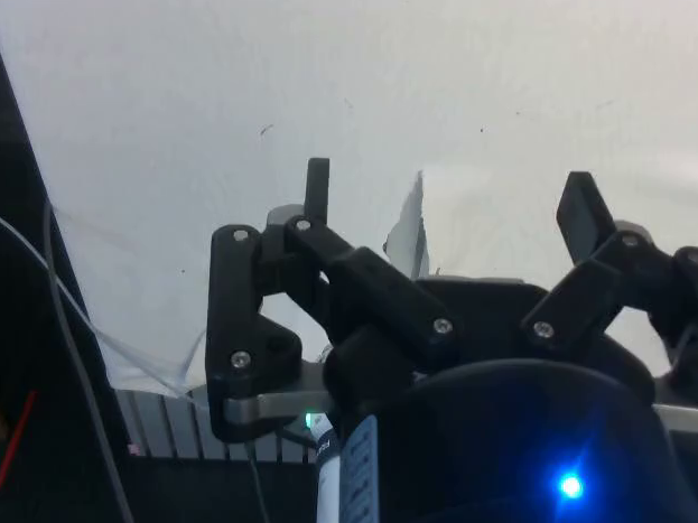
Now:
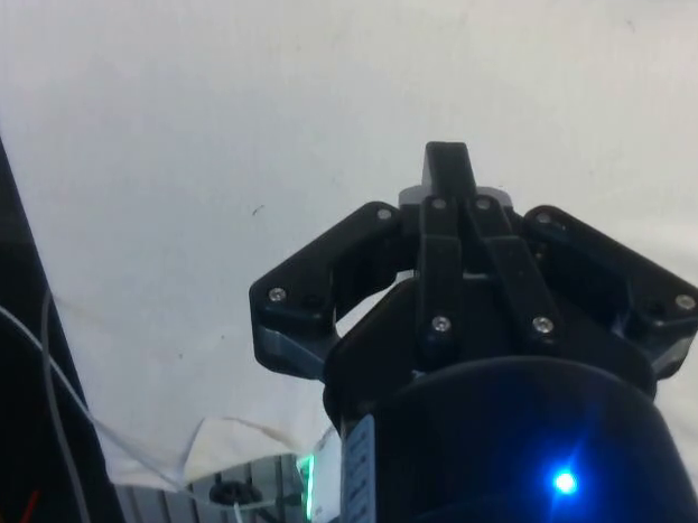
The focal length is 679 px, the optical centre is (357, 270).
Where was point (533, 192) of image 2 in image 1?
[550, 120]
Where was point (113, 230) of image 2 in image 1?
[116, 144]
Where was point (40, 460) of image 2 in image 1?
[38, 362]
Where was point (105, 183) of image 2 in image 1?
[108, 95]
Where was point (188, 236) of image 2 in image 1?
[194, 154]
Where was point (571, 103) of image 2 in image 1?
[599, 30]
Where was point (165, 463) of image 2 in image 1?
[166, 370]
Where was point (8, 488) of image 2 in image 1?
[6, 389]
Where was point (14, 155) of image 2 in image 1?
[11, 62]
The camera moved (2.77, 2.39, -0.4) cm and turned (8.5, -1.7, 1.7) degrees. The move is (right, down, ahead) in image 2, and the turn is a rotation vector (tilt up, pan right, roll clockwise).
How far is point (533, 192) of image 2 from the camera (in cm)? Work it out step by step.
Same point in image 1: (550, 120)
Lens distortion: small
With the camera's turn undone = (550, 120) rotated by (-8.5, 1.7, -1.7) degrees = (564, 216)
Shift in x = 564 − 533 = 31 px
Pixels from centre = 564 − 357 = 207 px
Depth = (focal length × move right − pixels from centre × move ahead) ÷ shift = (679 × 2.77 − 207 × (-0.4)) ÷ 31 = (1880.83 − (-82.8)) ÷ 31 = 1963.63 ÷ 31 = 63.3 cm
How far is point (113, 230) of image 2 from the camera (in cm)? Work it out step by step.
Same point in image 1: (116, 144)
Lens distortion: small
With the camera's turn undone = (116, 144) rotated by (-8.5, 1.7, -1.7) degrees = (140, 254)
Shift in x = 140 − 113 = 27 px
Pixels from centre = 140 − 357 = -217 px
Depth = (focal length × move right − pixels from centre × move ahead) ÷ shift = (679 × 2.77 − (-217) × (-0.4)) ÷ 27 = (1880.83 − 86.8) ÷ 27 = 1794.03 ÷ 27 = 66.4 cm
